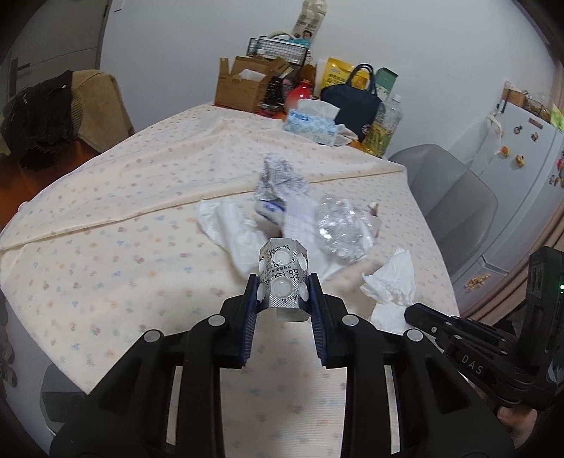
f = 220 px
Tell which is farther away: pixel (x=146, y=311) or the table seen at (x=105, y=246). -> table seen at (x=105, y=246)
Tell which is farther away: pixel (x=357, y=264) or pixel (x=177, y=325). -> pixel (x=357, y=264)
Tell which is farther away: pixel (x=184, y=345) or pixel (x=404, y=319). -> pixel (x=404, y=319)
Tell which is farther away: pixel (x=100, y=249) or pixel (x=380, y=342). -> pixel (x=100, y=249)
